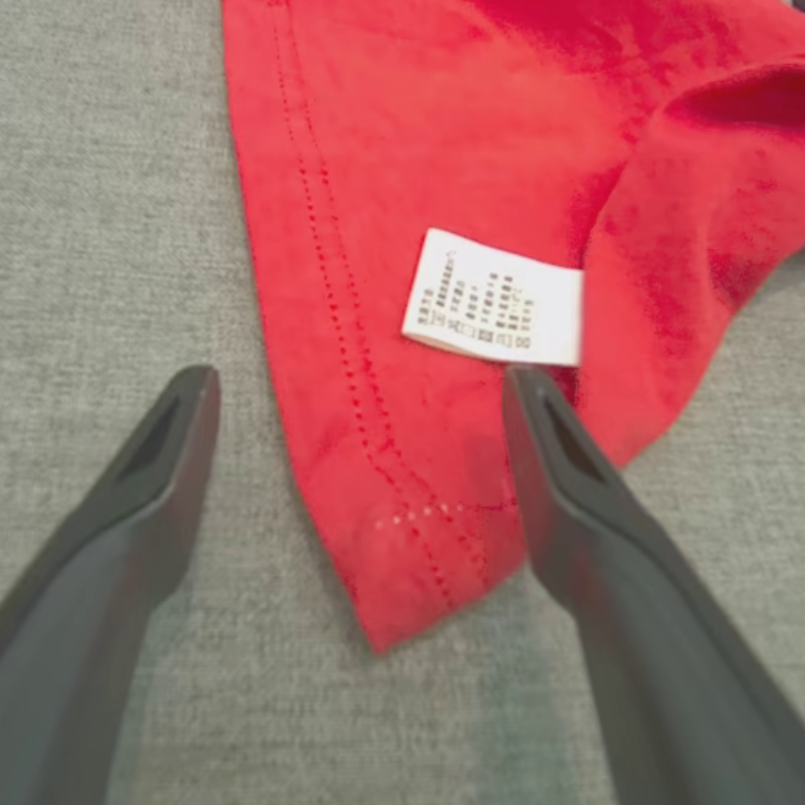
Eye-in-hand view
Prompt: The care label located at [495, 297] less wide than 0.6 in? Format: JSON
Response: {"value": false}

